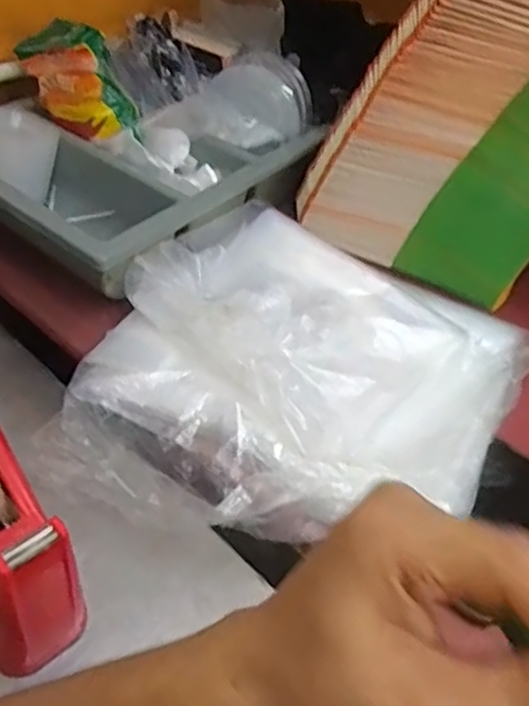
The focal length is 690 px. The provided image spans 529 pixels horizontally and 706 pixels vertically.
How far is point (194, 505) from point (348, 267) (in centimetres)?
30.9

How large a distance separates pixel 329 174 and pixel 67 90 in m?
0.29

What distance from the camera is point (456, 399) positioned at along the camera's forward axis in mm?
599

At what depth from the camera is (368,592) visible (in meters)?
0.22

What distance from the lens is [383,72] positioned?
25.58 inches

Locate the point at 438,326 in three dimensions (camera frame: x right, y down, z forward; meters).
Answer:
(0.159, -0.028, 0.664)

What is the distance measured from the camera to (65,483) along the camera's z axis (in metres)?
0.54

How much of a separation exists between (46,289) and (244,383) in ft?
0.87

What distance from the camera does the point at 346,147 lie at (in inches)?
27.55

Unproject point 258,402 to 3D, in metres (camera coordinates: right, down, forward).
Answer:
(-0.006, 0.036, 0.550)

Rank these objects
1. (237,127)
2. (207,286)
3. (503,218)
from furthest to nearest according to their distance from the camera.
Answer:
(237,127)
(503,218)
(207,286)

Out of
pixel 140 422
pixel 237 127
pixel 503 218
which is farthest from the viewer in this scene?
pixel 237 127

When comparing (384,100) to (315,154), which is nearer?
(384,100)

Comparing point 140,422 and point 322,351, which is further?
point 322,351

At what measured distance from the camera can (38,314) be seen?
70.4 cm

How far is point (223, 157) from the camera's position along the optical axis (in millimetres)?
749

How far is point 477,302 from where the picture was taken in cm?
71.9

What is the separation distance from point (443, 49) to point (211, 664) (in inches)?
22.17

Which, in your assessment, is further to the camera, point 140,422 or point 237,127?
point 237,127

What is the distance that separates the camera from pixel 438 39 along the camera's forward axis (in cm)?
61.6

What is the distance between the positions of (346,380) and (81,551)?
24.3 centimetres

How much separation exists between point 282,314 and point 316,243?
17.1 centimetres

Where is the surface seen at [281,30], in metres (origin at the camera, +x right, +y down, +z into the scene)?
(0.023, -0.408, 0.828)
